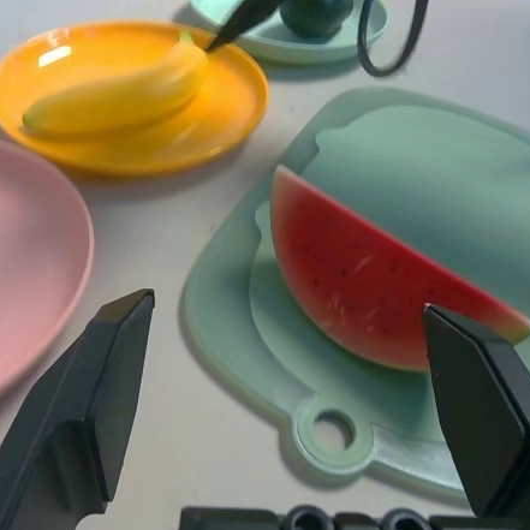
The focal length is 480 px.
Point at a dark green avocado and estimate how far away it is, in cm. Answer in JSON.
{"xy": [314, 19], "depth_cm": 41.4}
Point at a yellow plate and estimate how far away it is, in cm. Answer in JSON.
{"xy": [58, 59], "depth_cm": 36.6}
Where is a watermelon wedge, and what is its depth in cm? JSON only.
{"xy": [362, 284], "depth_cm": 19.5}
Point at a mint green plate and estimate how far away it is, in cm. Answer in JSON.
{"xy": [303, 53], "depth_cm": 40.5}
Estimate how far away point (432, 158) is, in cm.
33.5
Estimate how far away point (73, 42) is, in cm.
37.6
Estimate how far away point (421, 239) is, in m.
0.277
